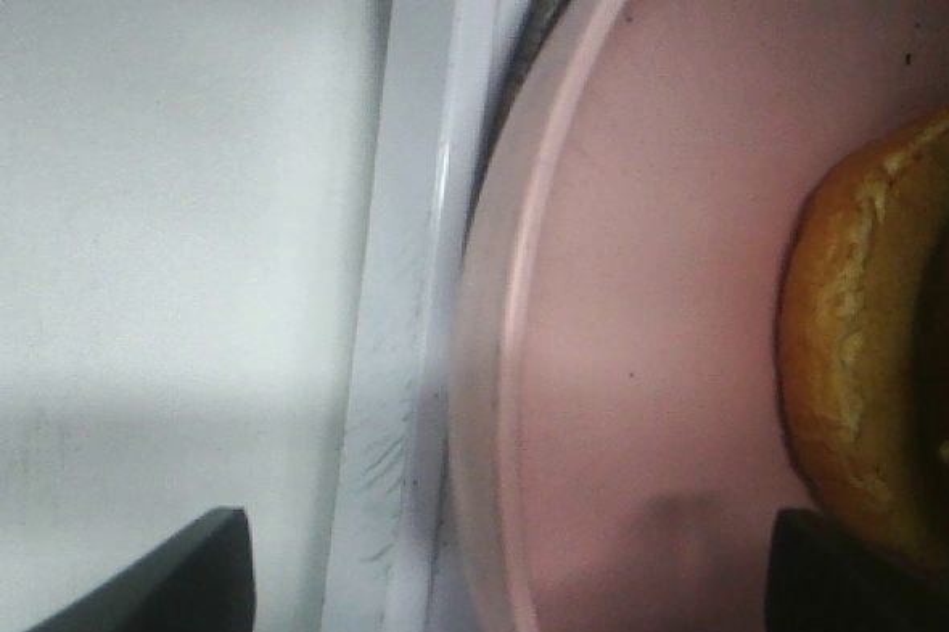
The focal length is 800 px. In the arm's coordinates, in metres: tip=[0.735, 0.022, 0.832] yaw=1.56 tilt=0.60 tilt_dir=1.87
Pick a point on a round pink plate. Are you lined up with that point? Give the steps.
Round pink plate: pixel (644, 401)
Where the gripper would land if it went straight down: (434, 510)
Gap right in the picture ≈ 0.049 m
Gap up in the picture ≈ 0.014 m
Picture right, in the arm's axes = (cos(yaw), sin(yaw)) = (cos(1.56), sin(1.56)) = (0.011, 1.000)
Picture up, in the arm's axes = (-sin(yaw), cos(yaw)) = (-1.000, 0.011)
Move = gap right × picture right + gap up × picture up = 0.049 × (0.011, 1.000) + 0.014 × (-1.000, 0.011) = (-0.013, 0.049) m
Goal = tip + move = (0.735, 0.022) + (-0.013, 0.049) = (0.722, 0.071) m
Distance to move = √((-0.013)² + 0.049²) = 0.051 m
Lined up (within 0.02 m)? 0.051 ≥ 0.02, so no
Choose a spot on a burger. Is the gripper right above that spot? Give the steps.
Burger: pixel (853, 322)
Where the gripper would land if it went straight down: (434, 510)
Gap right in the picture ≈ 0.094 m
Gap up in the picture ≈ 0.028 m
Picture right, in the arm's axes = (cos(yaw), sin(yaw)) = (cos(1.56), sin(1.56)) = (0.011, 1.000)
Picture up, in the arm's axes = (-sin(yaw), cos(yaw)) = (-1.000, 0.011)
Move = gap right × picture right + gap up × picture up = 0.094 × (0.011, 1.000) + 0.028 × (-1.000, 0.011) = (-0.027, 0.094) m
Goal = tip + move = (0.735, 0.022) + (-0.027, 0.094) = (0.708, 0.116) m
Distance to move = √((-0.027)² + 0.094²) = 0.098 m
Lined up (within 0.02 m)? 0.098 ≥ 0.02, so no
